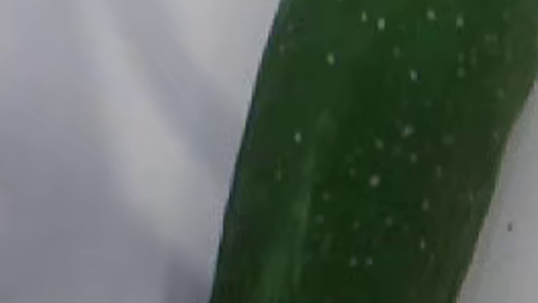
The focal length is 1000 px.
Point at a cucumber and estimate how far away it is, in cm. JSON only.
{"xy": [377, 244], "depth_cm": 16.5}
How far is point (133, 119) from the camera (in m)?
0.228
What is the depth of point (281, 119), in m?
0.169
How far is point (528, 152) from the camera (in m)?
0.192
